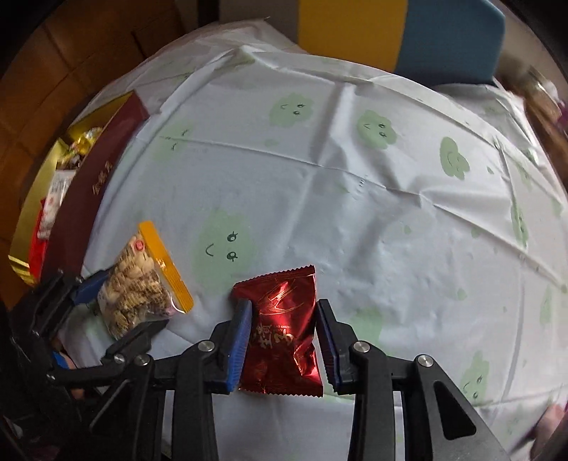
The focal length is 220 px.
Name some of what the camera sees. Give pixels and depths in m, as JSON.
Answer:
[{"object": "red foil packet", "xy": [284, 319], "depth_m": 0.109}, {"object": "seed bag", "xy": [138, 290], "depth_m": 0.122}]

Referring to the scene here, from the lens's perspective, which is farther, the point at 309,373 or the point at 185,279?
the point at 185,279

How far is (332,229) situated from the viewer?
15.5 cm

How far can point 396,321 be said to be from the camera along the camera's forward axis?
5.13 inches

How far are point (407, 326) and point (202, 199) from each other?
7.34 inches

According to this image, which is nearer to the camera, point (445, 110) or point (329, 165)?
point (329, 165)

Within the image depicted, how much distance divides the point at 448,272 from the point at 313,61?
1.093ft

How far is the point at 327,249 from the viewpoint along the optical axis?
0.150m

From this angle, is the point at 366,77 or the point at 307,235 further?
the point at 366,77

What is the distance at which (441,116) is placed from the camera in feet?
0.632

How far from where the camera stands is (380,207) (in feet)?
0.521

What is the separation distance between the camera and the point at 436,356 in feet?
0.386

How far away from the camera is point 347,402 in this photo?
11.4 cm

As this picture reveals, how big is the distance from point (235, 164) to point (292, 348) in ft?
0.505

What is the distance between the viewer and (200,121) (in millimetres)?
204

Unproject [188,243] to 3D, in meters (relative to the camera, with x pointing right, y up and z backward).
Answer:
(-0.072, 0.004, -0.158)

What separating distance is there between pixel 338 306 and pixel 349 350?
0.061 m

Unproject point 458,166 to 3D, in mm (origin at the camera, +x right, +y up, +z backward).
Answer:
(195, 90, -169)
